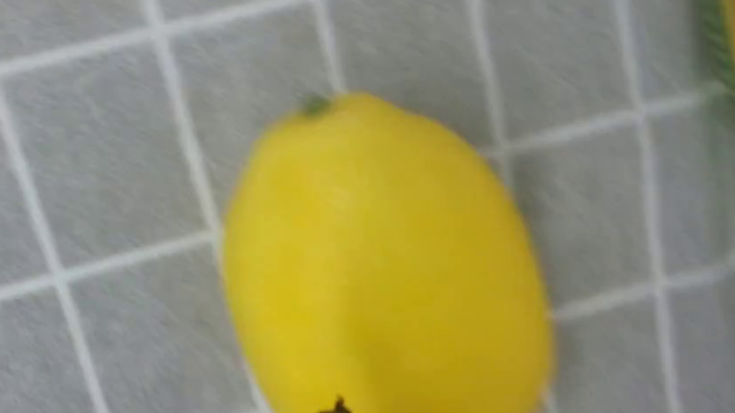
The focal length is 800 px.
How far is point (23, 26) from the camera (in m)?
0.180
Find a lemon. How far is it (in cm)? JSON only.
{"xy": [382, 279], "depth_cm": 14.8}
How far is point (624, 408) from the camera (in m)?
0.233
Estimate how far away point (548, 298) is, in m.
0.222
